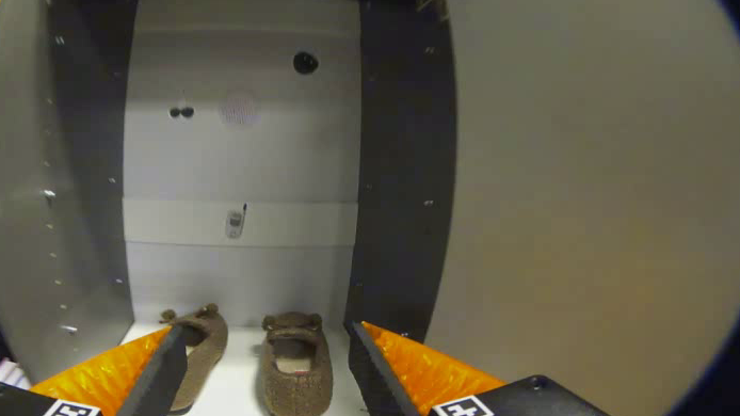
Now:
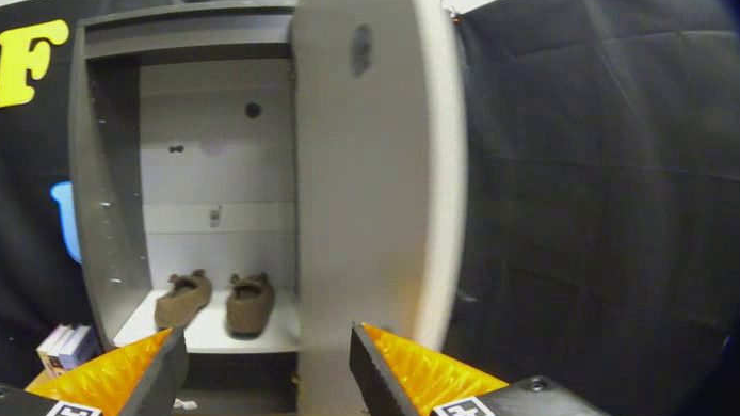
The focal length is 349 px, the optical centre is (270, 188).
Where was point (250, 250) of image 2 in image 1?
[287, 275]
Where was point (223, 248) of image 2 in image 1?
[246, 271]
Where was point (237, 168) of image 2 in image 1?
[275, 147]
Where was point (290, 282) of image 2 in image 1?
[338, 319]
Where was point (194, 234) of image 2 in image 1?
[202, 247]
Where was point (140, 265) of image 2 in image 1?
[115, 290]
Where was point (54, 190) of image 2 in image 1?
hidden
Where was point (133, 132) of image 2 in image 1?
[117, 82]
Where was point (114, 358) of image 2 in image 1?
on the gripper
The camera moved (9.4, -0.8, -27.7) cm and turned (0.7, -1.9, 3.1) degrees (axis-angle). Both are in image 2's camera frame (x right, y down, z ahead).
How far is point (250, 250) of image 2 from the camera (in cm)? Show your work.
Same point in image 1: (287, 275)
Lens distortion: too large to triangulate
Depth by eye ≈ 78.1 cm
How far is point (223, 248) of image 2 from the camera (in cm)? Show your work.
Same point in image 1: (246, 271)
Lens distortion: too large to triangulate
Depth by eye ≈ 77.8 cm
